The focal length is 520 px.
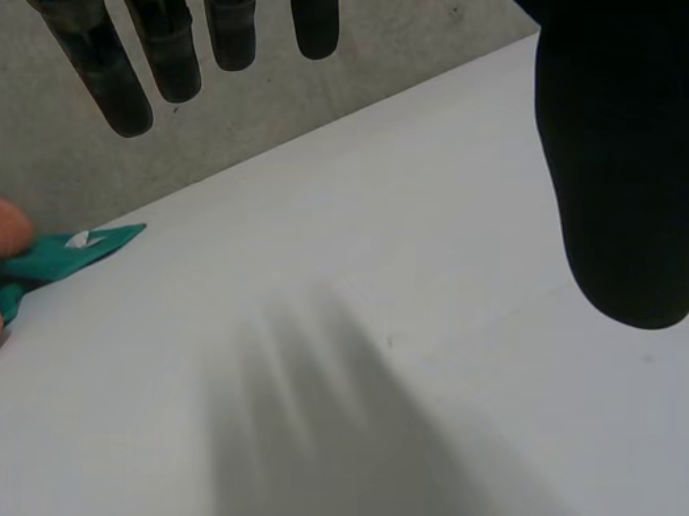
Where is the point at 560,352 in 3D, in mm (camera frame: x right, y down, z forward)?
(89, 39, 214)

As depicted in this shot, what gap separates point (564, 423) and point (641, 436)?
0.078ft

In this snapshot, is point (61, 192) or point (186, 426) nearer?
point (186, 426)

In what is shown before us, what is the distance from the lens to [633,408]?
182 mm

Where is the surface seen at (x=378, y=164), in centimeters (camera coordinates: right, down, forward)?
(3.2, -9.1, 50.2)

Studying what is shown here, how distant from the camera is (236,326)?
1.063ft

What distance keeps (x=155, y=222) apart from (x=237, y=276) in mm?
269

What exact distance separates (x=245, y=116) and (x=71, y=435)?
0.514 m

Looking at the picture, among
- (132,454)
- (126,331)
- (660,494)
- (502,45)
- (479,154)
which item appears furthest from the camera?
(502,45)

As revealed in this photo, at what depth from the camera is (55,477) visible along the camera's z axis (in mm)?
256

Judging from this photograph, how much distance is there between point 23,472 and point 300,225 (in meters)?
0.256

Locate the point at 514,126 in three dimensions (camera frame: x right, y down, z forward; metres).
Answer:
(0.151, -0.117, 0.458)

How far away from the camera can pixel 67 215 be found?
0.677 metres

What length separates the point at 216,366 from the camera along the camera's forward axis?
29.2 centimetres

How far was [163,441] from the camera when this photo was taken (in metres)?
0.251

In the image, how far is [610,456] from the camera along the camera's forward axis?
0.170 metres

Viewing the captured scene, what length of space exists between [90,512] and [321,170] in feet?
1.297

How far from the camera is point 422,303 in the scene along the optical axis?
0.277 meters

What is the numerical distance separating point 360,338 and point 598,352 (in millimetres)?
112

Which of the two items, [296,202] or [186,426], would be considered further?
[296,202]

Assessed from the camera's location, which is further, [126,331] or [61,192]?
[61,192]

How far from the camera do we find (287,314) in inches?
12.41

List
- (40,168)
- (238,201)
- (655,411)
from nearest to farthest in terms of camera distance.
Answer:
1. (655,411)
2. (238,201)
3. (40,168)
